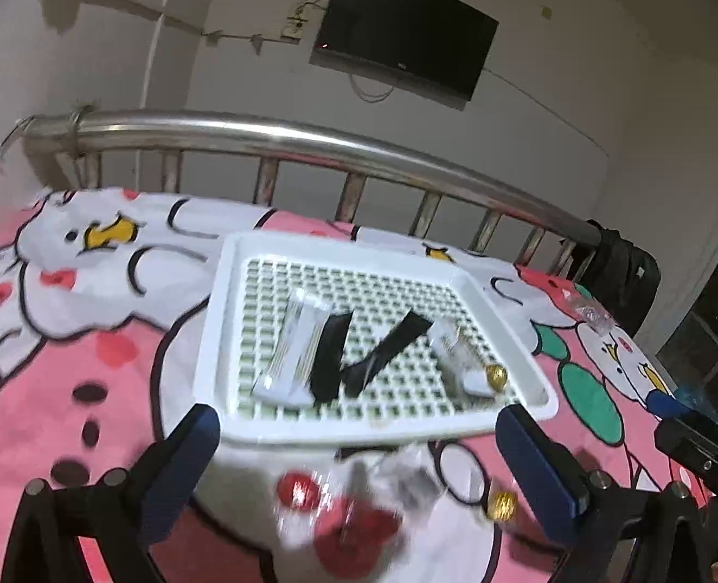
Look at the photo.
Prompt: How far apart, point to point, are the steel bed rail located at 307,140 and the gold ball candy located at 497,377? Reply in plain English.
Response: The estimated distance from the gold ball candy located at 497,377 to the steel bed rail located at 307,140 is 381 millimetres.

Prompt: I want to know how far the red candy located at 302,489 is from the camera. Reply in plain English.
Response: From where the picture was taken, the red candy located at 302,489 is about 166 millimetres away.

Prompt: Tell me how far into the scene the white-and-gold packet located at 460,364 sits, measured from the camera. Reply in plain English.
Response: The white-and-gold packet located at 460,364 lies at roughly 285 millimetres from the camera.

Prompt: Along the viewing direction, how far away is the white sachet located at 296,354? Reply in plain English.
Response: From where the picture was taken, the white sachet located at 296,354 is about 248 millimetres away.

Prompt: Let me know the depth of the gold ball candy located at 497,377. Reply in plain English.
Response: Along the camera's viewing axis, the gold ball candy located at 497,377 is 275 millimetres out.

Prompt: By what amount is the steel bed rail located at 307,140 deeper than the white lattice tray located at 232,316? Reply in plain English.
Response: The camera's distance to the steel bed rail located at 307,140 is greater than its distance to the white lattice tray located at 232,316 by 157 millimetres.

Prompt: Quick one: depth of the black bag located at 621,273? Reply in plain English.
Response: The depth of the black bag located at 621,273 is 730 millimetres.

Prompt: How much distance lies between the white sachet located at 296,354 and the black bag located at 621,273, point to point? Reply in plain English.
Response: The 3D distance between the white sachet located at 296,354 and the black bag located at 621,273 comes to 930 millimetres.

